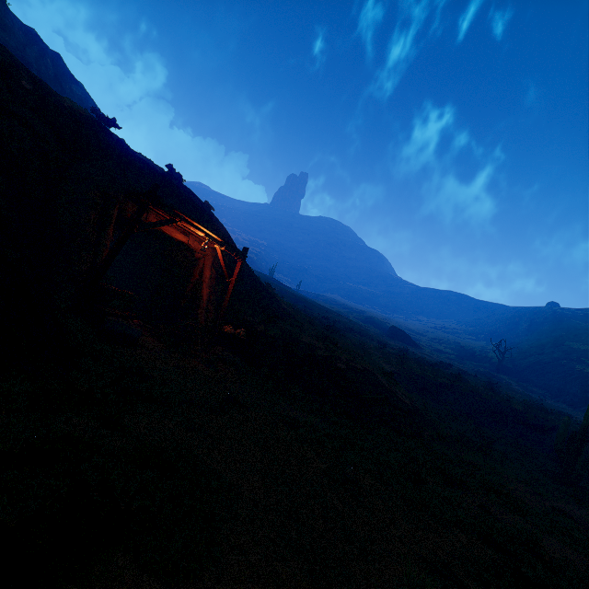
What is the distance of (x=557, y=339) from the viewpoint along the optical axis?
5938 centimetres

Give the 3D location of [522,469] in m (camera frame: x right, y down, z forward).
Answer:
(9.89, 7.61, 12.79)

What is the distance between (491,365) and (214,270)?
5964 cm

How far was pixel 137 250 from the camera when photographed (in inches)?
758

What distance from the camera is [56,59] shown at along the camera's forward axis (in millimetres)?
33875

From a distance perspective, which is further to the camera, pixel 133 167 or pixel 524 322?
pixel 524 322

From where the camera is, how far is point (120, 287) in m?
19.2

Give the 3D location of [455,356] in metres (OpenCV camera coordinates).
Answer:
(32.99, 12.76, 60.50)

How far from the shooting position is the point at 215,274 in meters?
15.1

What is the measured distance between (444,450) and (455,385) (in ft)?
46.2

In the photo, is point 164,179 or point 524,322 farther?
point 524,322

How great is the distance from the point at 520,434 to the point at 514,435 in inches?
21.3

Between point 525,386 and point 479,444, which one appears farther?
point 525,386

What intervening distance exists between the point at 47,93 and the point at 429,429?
68.2 ft

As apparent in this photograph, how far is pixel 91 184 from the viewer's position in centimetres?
1050

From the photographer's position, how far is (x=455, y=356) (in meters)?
60.5

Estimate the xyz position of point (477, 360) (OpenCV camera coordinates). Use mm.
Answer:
(36618, 13190, 59031)

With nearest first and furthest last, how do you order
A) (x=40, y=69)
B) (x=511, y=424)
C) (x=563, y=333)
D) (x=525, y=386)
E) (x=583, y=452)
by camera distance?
1. (x=583, y=452)
2. (x=511, y=424)
3. (x=40, y=69)
4. (x=525, y=386)
5. (x=563, y=333)

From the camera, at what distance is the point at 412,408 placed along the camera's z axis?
1323cm

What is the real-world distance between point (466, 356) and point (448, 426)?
54146 mm

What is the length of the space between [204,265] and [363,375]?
9.12 metres

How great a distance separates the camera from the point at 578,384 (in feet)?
136

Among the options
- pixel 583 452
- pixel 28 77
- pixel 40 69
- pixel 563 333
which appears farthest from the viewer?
pixel 563 333
